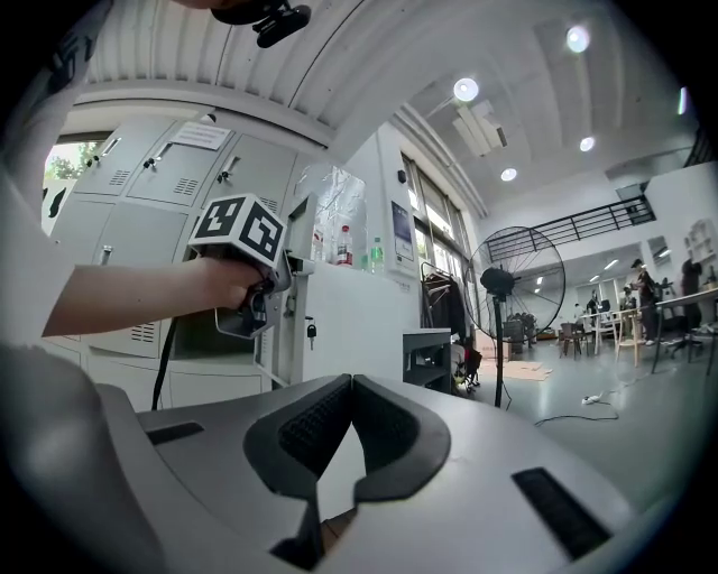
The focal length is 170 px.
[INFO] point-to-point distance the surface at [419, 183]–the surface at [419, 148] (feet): 3.1
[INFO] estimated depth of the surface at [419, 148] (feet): 9.9
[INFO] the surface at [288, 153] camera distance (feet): 1.9
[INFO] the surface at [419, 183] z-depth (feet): 10.3
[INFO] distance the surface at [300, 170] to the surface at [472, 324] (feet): 7.8
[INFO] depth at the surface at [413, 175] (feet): 10.3
